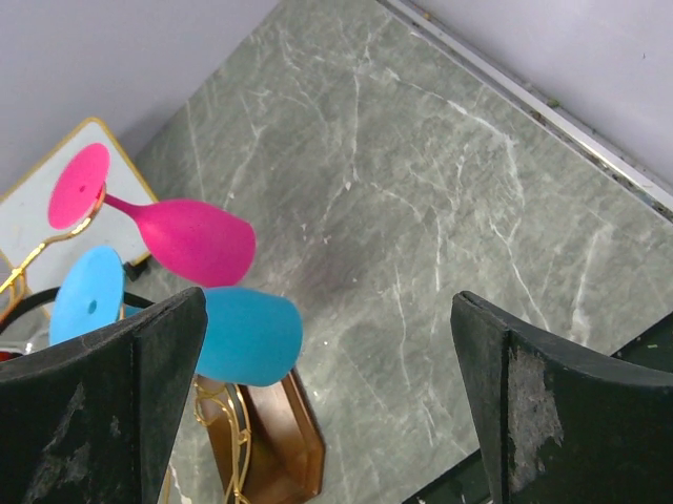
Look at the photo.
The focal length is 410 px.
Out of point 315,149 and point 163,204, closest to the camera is point 163,204.
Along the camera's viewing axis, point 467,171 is 450 millimetres out.
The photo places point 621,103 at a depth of 365 millimetres.
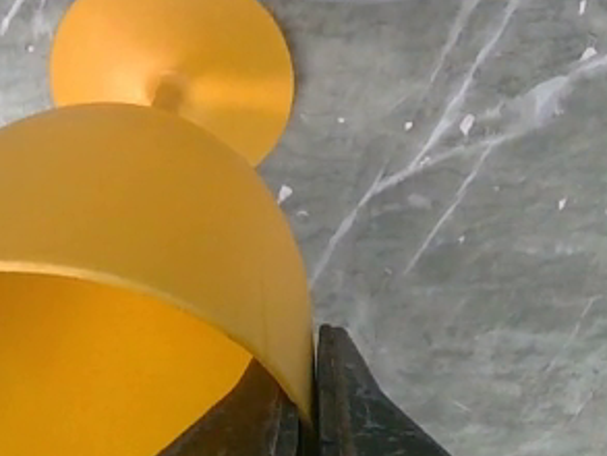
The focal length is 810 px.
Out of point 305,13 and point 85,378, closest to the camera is point 85,378.
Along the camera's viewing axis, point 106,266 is 100 millimetres out.
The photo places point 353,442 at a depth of 95 millimetres.
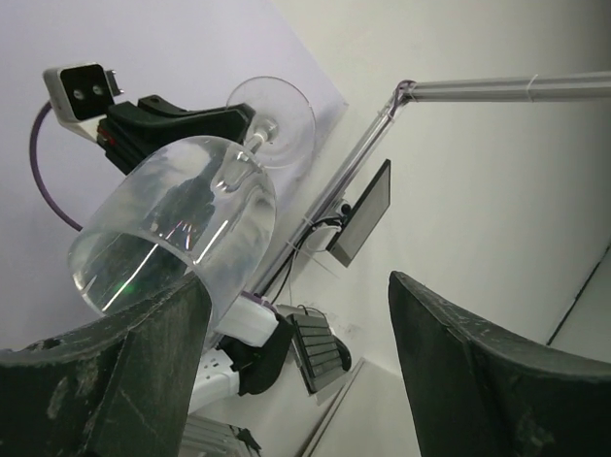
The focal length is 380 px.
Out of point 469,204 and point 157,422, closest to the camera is point 157,422.
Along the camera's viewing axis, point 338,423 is 1365 millimetres out.
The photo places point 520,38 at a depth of 1318 millimetres.
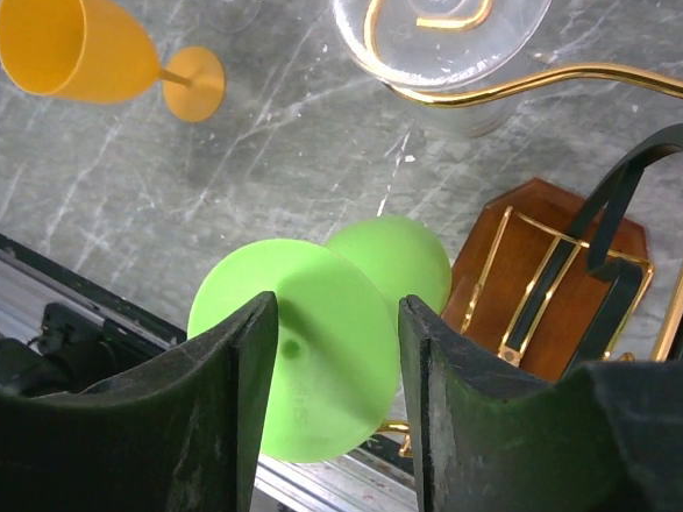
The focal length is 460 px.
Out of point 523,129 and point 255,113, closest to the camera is point 523,129.
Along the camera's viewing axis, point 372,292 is 139 millimetres out.
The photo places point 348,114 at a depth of 413 millimetres.
